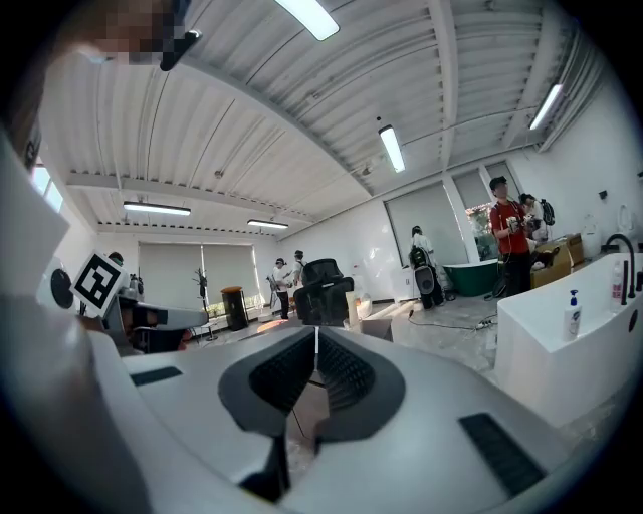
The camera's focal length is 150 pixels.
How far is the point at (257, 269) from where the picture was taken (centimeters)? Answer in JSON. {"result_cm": 460}
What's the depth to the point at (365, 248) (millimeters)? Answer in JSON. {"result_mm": 3944}
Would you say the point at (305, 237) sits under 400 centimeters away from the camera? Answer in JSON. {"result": false}
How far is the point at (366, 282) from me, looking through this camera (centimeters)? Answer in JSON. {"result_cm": 389}
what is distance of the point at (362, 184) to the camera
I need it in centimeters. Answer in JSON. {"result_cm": 313}
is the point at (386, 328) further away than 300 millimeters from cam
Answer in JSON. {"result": true}
